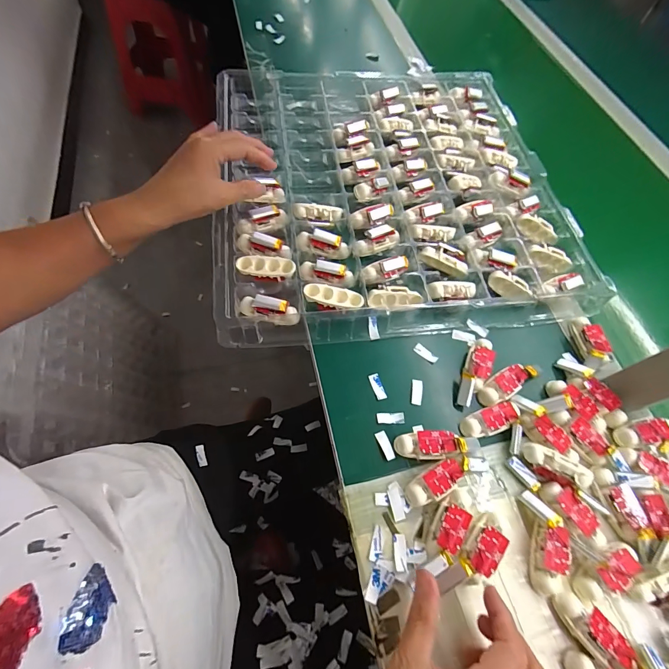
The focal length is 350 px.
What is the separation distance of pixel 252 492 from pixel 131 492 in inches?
6.31

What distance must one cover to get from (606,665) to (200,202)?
0.521 meters

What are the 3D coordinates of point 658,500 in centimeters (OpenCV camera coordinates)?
(29.4, 15.1, 31.8)

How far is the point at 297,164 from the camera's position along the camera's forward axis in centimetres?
51.6

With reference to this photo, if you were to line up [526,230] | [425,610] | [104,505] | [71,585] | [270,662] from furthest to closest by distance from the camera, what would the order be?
[526,230] > [270,662] > [104,505] > [425,610] > [71,585]

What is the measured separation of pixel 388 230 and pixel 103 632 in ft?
1.441

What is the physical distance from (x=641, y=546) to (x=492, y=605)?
157 mm

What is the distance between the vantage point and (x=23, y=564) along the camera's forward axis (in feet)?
0.697

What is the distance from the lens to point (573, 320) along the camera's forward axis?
418 mm

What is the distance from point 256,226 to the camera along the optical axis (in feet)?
1.408

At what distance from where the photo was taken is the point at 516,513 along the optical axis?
320mm

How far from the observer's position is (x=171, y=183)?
347 mm

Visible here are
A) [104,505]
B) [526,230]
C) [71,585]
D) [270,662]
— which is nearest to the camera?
[71,585]

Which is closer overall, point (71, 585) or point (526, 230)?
point (71, 585)

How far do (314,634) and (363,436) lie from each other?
24.6 cm

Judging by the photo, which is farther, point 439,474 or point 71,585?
point 439,474

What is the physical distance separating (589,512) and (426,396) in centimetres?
16.9

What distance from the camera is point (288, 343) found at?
379 mm

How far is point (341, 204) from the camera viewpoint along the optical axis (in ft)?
1.500

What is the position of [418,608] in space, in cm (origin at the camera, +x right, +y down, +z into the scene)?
(6.1, 20.0, 25.6)

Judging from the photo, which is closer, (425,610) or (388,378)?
(425,610)

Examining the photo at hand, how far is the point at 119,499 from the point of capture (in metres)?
0.332

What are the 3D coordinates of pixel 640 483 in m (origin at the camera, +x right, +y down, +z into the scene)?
(0.281, 0.137, 0.321)
